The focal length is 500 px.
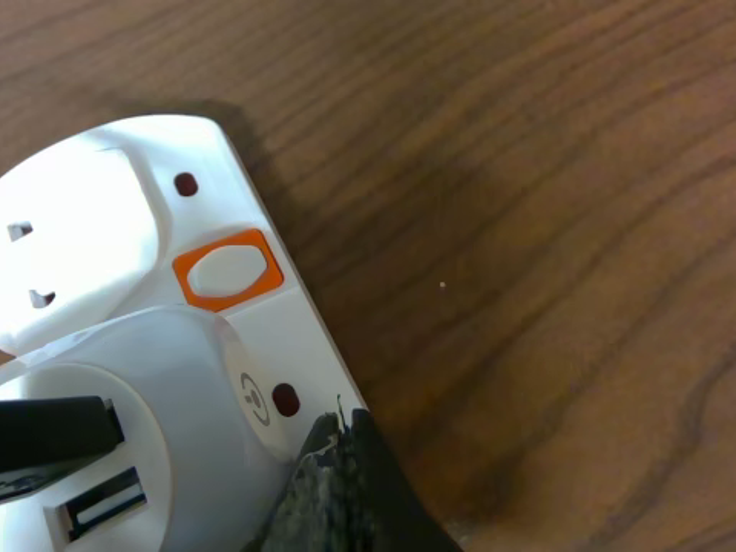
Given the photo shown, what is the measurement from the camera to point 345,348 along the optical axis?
0.127 m

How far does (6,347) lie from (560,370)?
12.6 centimetres

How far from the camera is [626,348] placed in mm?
123

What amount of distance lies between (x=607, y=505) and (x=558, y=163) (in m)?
0.083

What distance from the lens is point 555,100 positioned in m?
0.139

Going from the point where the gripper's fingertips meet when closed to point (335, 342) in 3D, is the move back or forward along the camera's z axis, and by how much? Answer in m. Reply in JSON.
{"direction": "forward", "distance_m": 0.033}

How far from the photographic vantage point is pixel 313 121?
14.1cm

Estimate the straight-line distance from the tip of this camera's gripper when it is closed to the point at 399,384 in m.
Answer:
0.035

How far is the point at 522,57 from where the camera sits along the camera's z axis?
14.2 centimetres

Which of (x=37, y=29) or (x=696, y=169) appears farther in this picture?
(x=37, y=29)

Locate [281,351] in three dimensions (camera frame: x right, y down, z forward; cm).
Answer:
(-1.9, 1.6, 10.7)

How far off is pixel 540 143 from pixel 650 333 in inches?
2.15

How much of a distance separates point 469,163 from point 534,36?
43 millimetres

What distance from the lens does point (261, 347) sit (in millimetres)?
106

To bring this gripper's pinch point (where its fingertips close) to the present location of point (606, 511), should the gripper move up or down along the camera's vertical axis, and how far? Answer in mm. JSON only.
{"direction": "down", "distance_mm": 18}

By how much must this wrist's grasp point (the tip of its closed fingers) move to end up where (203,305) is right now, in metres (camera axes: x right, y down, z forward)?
(-0.027, -0.028, 0.012)

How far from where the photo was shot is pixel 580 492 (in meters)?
0.117

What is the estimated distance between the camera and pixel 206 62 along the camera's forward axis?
14.8 centimetres

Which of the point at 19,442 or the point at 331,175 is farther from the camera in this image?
the point at 331,175

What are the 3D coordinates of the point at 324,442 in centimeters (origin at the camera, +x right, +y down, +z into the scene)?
(-0.8, 2.8, 8.4)

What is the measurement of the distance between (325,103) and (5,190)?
0.281 feet

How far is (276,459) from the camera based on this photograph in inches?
3.06

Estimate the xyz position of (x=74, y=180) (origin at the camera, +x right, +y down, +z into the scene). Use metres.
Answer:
(-0.068, -0.022, 0.108)

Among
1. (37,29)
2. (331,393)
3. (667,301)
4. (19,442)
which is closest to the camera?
(19,442)

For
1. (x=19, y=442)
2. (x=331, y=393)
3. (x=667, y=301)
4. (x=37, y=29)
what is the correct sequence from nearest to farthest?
(x=19, y=442) → (x=331, y=393) → (x=667, y=301) → (x=37, y=29)

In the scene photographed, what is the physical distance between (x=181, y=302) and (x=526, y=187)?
0.299 ft

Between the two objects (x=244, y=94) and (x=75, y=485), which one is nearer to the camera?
(x=75, y=485)
